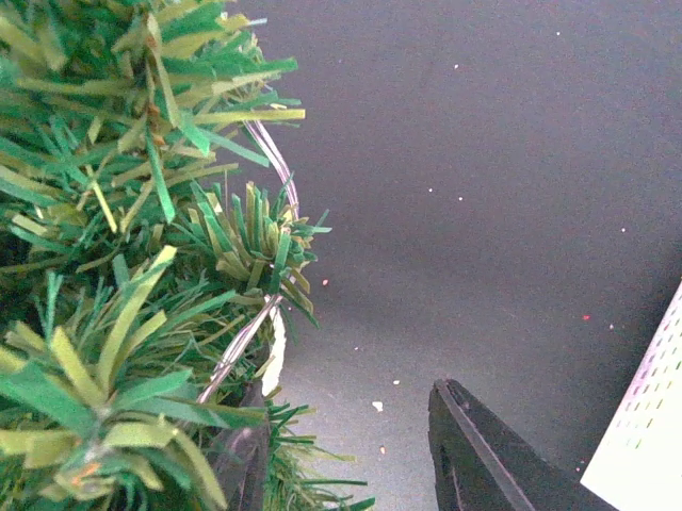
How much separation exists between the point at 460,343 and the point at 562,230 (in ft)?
0.335

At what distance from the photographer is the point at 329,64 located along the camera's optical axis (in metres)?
0.311

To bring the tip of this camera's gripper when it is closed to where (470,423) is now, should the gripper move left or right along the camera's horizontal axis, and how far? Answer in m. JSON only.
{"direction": "right", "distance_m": 0.020}

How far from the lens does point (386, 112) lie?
30.0cm

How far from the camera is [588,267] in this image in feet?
0.879

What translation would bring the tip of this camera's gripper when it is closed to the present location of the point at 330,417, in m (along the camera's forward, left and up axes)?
(0.158, 0.006, -0.065)

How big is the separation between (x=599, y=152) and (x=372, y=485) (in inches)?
10.45

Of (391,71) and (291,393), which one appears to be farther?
(391,71)

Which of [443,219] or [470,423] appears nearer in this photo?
[470,423]

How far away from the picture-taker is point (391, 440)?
9.82 inches

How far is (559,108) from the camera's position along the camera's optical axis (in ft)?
0.967

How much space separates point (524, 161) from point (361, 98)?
0.123m

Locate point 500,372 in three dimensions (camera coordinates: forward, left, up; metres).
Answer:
(0.256, -0.101, -0.071)

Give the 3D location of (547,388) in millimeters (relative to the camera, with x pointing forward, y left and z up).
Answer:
(252, -128, -80)

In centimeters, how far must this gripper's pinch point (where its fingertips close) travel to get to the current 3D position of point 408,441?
17.7

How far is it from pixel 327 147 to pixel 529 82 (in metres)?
0.154

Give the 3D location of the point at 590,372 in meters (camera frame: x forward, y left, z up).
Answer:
(0.253, -0.156, -0.071)

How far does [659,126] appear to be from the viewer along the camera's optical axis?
0.288 m

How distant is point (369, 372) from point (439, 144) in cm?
16.3

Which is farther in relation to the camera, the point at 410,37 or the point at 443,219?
the point at 410,37

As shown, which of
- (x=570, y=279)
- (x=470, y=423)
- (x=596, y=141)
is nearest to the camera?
(x=470, y=423)

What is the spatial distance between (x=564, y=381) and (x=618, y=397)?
0.108ft

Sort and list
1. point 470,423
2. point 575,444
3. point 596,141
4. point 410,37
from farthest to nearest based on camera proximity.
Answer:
point 410,37 → point 596,141 → point 575,444 → point 470,423

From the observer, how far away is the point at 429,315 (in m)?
0.265

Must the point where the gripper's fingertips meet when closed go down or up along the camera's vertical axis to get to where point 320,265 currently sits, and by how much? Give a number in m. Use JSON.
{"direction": "up", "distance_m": 0.027}

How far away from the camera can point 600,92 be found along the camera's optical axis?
29.6 cm

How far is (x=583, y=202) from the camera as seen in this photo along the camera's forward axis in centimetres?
27.8
